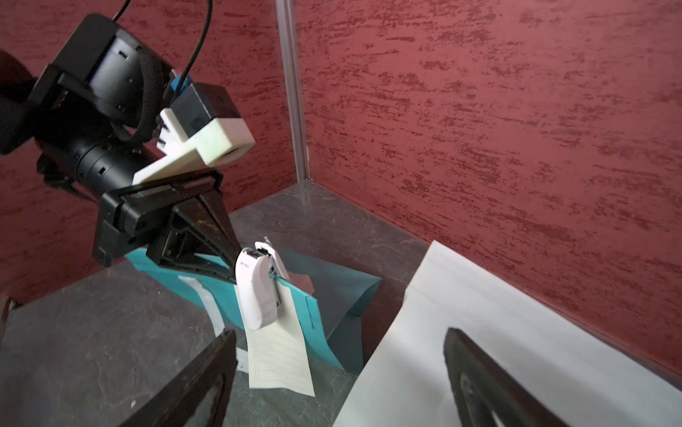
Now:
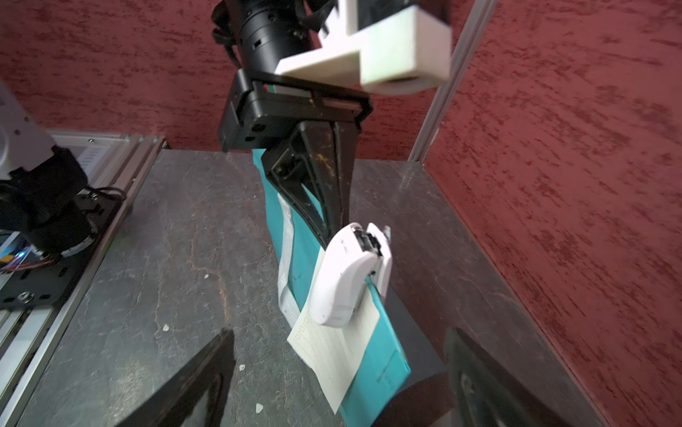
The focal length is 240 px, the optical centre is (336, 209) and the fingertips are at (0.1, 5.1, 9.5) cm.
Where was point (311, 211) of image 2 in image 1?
[213, 265]
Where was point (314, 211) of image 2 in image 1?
[215, 265]
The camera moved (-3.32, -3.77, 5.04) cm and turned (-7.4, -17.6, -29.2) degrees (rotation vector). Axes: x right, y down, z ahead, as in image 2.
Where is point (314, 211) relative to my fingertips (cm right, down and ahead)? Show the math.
In image 1: (215, 265)
Lens distortion: small, but non-square pixels can throw off triangulation
Estimated depth ≈ 17.2 cm
Right of the camera = (x − centre x) × depth / focal length = (314 − 336) × 17.2 / 240 = -1.6 cm
Down from the camera = (y − centre y) × depth / focal length = (211 − 209) × 17.2 / 240 = 0.1 cm
From the fingertips = (right, down, depth) − fingertips = (-1.6, 0.1, 17.2) − (0.1, 5.1, 9.5) = (-1.7, -5.0, 7.7) cm
Is that point where the fingertips would close? no
